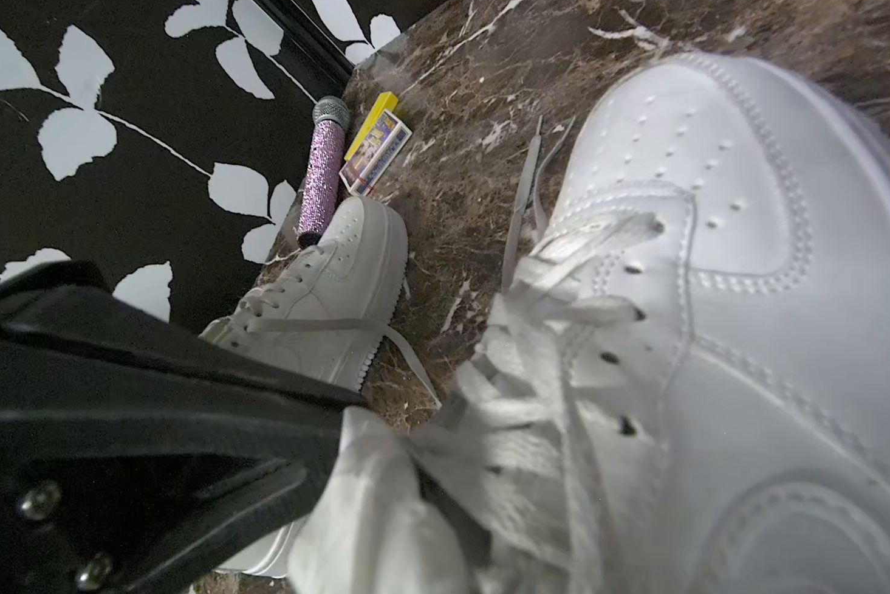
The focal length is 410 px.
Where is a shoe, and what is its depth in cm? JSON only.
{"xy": [292, 321], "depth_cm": 26.6}
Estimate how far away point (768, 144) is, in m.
0.09
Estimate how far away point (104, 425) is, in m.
0.07
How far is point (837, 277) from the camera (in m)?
0.08
